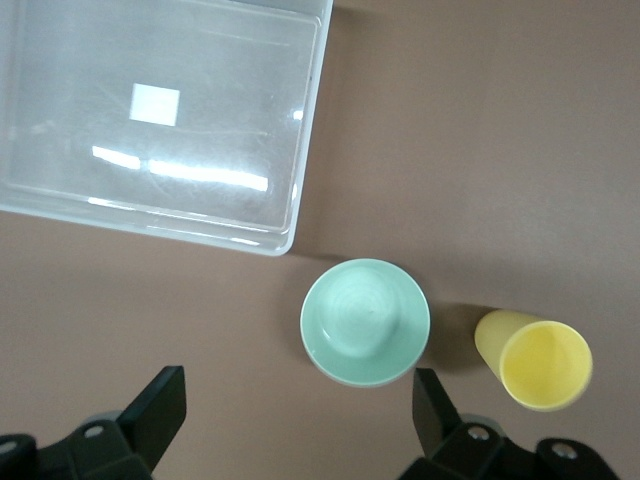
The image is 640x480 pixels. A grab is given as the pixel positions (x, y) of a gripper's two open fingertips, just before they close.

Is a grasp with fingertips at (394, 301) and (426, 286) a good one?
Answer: Yes

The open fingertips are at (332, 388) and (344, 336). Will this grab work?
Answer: Yes

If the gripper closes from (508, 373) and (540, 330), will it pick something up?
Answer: No

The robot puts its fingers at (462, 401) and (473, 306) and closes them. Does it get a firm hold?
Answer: No

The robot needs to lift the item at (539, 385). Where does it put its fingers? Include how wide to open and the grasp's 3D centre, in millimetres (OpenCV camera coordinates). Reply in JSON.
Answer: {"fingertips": [[494, 389], [549, 311]], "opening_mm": 90, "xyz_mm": [188, 100, 363]}

